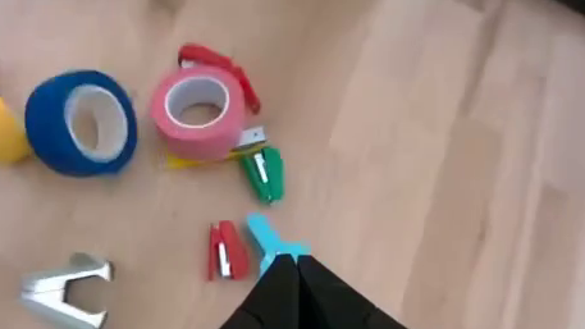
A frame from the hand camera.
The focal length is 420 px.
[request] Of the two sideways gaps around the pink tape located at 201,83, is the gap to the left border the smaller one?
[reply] yes
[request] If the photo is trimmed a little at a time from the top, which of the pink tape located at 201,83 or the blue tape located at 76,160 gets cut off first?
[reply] the pink tape
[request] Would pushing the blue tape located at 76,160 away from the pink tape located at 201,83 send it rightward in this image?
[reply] no
